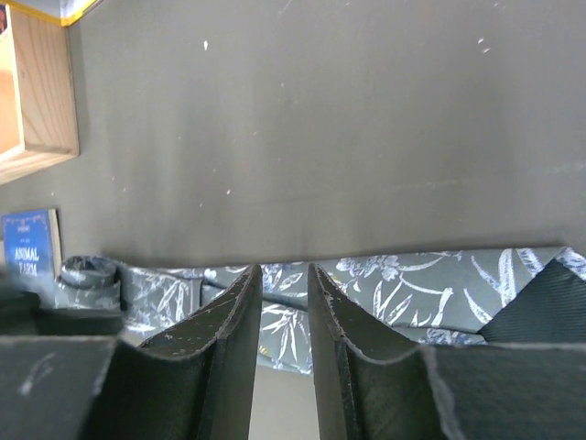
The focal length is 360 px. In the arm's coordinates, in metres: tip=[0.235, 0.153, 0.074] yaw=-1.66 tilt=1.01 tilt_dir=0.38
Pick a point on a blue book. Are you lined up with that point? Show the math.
Blue book: at (31, 233)
Spot straight below the gripper: (349, 258)
Gap right in the picture ≈ -0.406 m
Gap up in the picture ≈ 0.002 m
Picture right, in the arm's axes = (cos(yaw), sin(yaw)) = (cos(-1.66), sin(-1.66)) = (-0.089, -0.996)
Picture up, in the arm's axes = (-sin(yaw), cos(yaw)) = (0.996, -0.089)
Move = gap right × picture right + gap up × picture up = -0.406 × (-0.089, -0.996) + 0.002 × (0.996, -0.089) = (0.038, 0.404) m
Goal = tip + move = (0.235, 0.153) + (0.038, 0.404) = (0.273, 0.557) m
Length of the move = √(0.038² + 0.404²) = 0.406 m
Lined up (within 0.02 m)? 0.406 ≥ 0.02, so no
